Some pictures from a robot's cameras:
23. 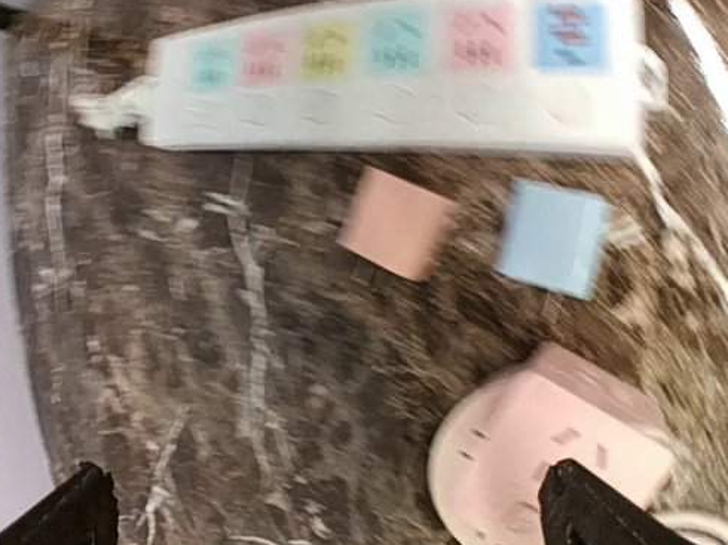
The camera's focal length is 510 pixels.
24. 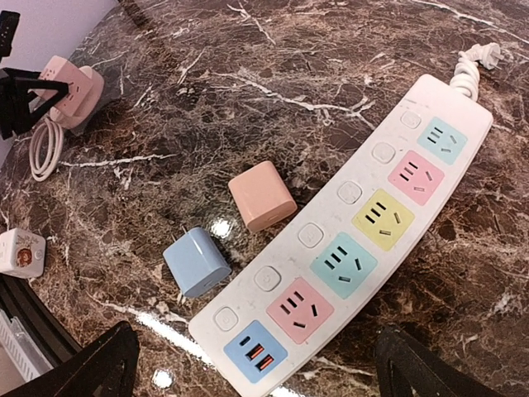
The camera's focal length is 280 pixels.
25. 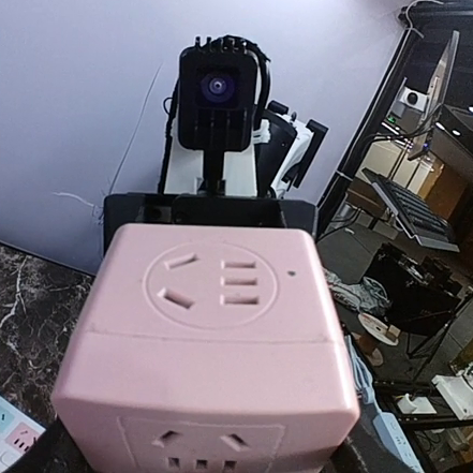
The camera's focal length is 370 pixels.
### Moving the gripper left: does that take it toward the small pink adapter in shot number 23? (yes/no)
No

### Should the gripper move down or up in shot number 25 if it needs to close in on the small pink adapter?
Up

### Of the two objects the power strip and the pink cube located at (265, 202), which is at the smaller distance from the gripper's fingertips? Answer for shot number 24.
The power strip

